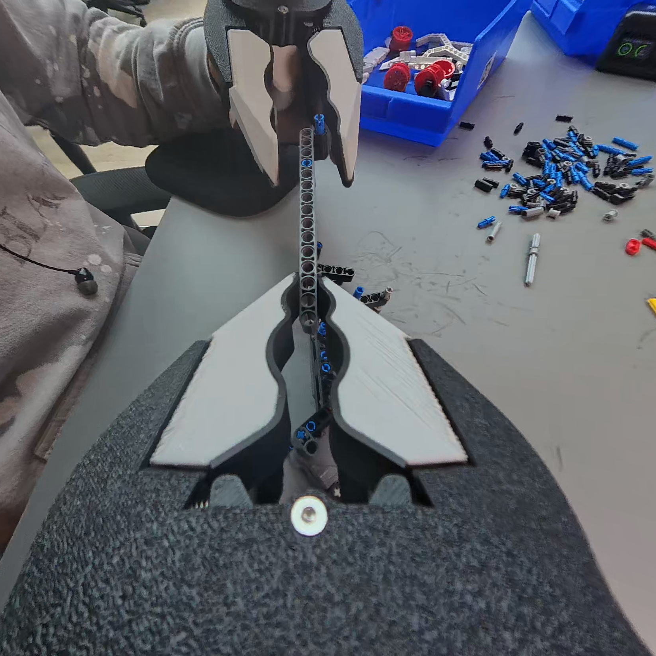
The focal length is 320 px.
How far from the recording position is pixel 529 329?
0.798ft

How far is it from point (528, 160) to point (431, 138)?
102 mm

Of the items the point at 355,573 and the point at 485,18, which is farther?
the point at 485,18

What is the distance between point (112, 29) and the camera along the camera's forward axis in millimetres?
299

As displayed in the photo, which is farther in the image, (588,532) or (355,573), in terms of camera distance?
(588,532)

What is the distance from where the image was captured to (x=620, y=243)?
0.280 metres

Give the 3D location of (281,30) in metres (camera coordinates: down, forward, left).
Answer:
(-0.194, 0.195, 0.031)

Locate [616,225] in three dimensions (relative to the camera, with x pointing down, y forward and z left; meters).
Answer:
(-0.092, 0.290, -0.252)

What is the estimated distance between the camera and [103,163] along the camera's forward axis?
157.7 cm

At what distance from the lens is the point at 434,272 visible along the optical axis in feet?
0.894

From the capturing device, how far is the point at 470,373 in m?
0.228

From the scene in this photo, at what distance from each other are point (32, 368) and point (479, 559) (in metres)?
0.283

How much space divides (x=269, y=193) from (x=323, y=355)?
20.1cm

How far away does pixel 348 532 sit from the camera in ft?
0.171

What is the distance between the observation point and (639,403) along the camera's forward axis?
215 mm

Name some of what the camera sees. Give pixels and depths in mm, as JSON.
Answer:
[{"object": "blue bin", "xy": [426, 119], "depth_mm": 327}, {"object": "long grey beam", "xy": [307, 234], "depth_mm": 146}, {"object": "bench", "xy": [446, 325], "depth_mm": 248}]

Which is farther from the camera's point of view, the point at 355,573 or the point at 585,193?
the point at 585,193

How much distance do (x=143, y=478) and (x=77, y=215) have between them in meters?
0.299
